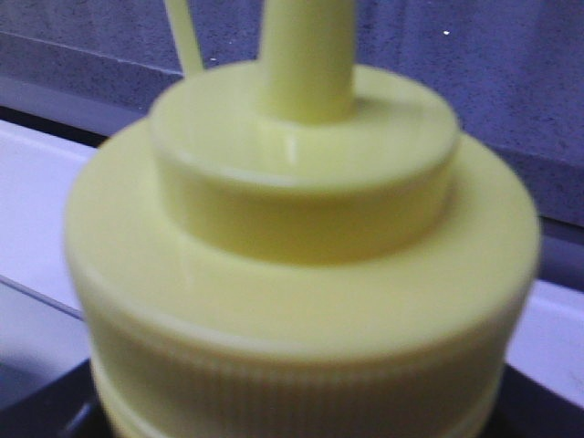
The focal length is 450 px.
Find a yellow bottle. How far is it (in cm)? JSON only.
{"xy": [303, 257], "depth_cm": 6.0}
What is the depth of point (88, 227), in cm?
6.3
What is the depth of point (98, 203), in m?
0.066
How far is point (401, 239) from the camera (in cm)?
6.3
